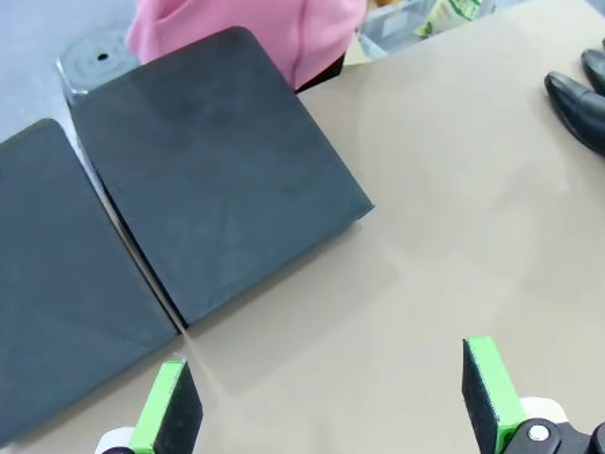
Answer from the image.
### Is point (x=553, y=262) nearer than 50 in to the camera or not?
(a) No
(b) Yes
b

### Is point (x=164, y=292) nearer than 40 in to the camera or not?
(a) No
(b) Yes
b

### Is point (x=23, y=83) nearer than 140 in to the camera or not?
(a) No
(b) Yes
b

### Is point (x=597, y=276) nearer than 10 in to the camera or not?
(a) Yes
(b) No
b

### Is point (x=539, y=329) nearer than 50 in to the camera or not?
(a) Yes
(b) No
a

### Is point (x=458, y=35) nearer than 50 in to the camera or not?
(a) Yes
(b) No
a

